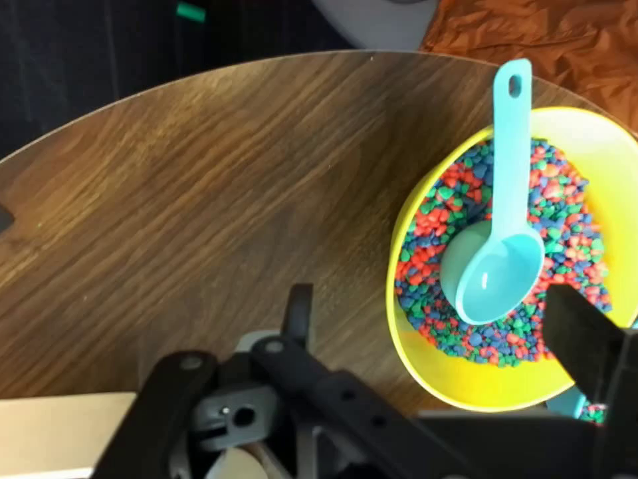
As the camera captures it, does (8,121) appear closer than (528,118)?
No

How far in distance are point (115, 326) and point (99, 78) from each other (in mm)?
1021

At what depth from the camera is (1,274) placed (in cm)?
25.1

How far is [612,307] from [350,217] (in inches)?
7.13

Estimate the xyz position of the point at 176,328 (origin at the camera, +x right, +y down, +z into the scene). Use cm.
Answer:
(-8.2, 5.1, 28.3)

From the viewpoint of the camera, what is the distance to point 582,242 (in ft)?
0.980

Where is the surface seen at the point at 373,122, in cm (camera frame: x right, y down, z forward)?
(3.2, -6.7, 27.8)

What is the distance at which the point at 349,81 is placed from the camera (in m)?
0.268

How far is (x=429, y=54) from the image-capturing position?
10.86 inches

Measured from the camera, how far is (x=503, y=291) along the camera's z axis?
0.939ft

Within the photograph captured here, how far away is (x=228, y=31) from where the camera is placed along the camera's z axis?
1.178 m

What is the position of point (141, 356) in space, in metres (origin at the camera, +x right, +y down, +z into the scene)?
(-0.101, 0.067, 0.283)

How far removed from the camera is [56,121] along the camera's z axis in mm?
1130

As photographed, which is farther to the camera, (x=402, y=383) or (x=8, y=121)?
(x=8, y=121)

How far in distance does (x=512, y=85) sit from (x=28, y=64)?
1.157 meters

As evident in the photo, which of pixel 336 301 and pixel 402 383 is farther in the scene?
pixel 402 383

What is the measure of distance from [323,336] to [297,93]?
14.9 centimetres

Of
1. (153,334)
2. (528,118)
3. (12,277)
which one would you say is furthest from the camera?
(153,334)

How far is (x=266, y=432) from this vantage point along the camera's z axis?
11.7 centimetres

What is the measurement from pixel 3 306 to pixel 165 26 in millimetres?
1036

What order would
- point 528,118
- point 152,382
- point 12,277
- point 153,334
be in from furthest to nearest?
point 153,334 > point 12,277 > point 528,118 > point 152,382

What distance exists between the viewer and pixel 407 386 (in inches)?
13.38

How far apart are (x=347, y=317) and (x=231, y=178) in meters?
0.114
